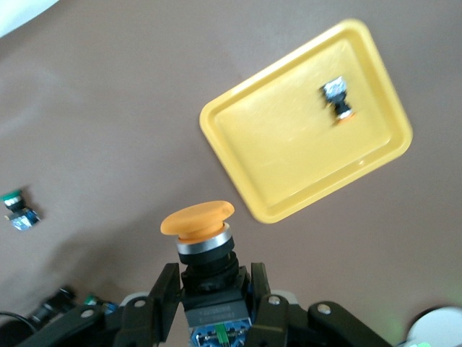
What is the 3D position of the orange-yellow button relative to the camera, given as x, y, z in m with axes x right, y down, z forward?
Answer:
-0.017, 0.023, 0.133
